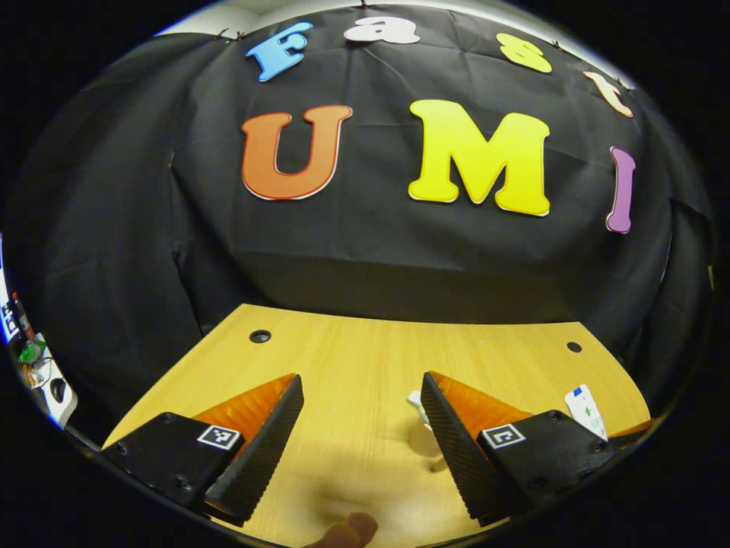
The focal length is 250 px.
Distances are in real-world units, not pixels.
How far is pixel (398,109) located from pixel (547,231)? 49.1 centimeters
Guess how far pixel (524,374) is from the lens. 41.4 centimeters
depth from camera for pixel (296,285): 59.8 centimeters
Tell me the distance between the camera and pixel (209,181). 51.5 centimeters
